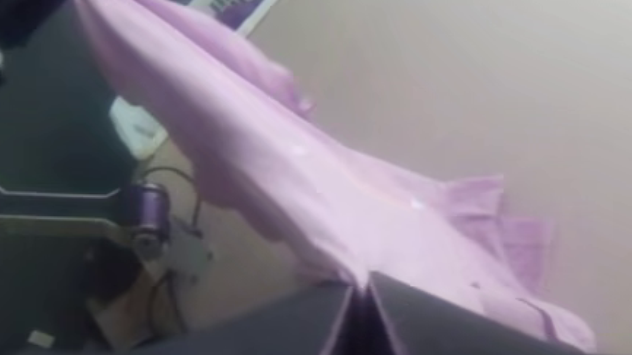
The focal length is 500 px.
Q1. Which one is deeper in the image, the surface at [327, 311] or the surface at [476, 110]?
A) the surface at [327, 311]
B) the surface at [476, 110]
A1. B

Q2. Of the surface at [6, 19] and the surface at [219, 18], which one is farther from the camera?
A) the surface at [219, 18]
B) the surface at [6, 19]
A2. A

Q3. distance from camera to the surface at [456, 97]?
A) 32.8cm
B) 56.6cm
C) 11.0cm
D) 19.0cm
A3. B

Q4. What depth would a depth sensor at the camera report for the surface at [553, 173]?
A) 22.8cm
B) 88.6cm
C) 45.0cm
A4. C

